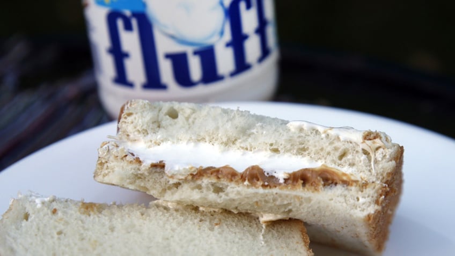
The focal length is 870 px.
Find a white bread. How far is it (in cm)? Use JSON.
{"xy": [264, 185], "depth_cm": 31.3}
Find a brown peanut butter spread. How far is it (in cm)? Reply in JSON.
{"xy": [272, 181], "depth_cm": 31.4}
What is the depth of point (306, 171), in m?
0.313
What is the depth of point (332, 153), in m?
0.319
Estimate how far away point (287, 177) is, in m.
0.313
